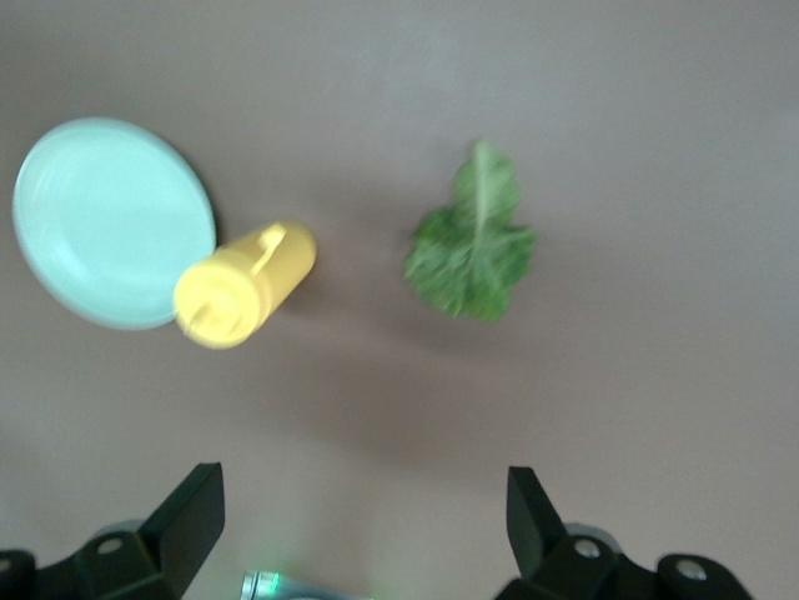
- Does the lettuce seen at (471, 250) measure wider than 200 mm across? Reply YES or NO.
= NO
- What's the overall length of the lettuce seen at (471, 250), in millimetres? Digits only.
= 149
